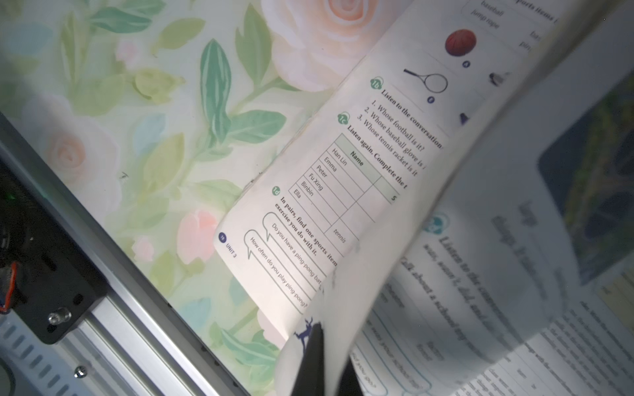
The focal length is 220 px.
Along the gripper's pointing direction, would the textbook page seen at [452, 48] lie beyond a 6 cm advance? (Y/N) Y.
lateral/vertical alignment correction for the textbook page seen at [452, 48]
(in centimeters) Approximately 8.4 cm to the right and 10.7 cm up.
